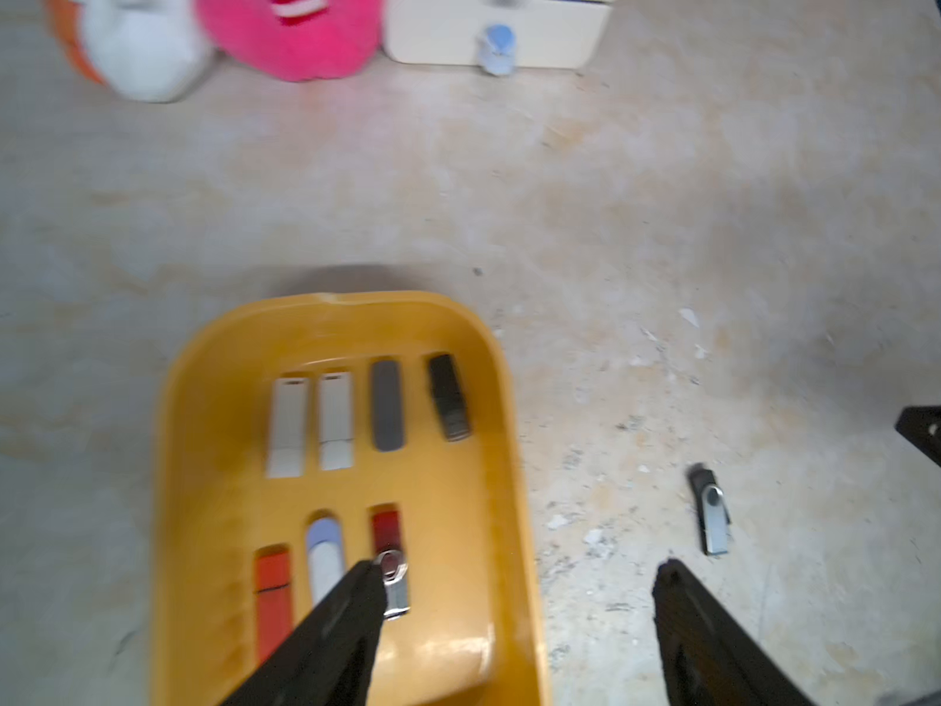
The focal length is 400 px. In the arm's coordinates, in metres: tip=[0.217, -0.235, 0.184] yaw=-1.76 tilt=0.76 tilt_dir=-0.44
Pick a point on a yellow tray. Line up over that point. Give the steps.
Yellow tray: pixel (463, 650)
Where the gripper would land: (467, 509)
Error right in the picture ≈ 0.000 m
Error up in the picture ≈ -0.076 m
Picture right, in the arm's axes = (cos(yaw), sin(yaw)) = (cos(-1.76), sin(-1.76)) = (-0.188, -0.982)
Picture up, in the arm's axes = (-sin(yaw), cos(yaw)) = (0.982, -0.188)
Move = error right · picture right + error up · picture up = 0.000 · (-0.188, -0.982) + (-0.076) · (0.982, -0.188) = (-0.075, 0.014) m
Goal = tip + move = (0.217, -0.235) + (-0.075, 0.014) = (0.142, -0.221) m
Length of the move = √((-0.075)² + 0.014²) = 0.076 m
Lined up before the move (within 0.02 m)? 0.076 ≥ 0.02, so no
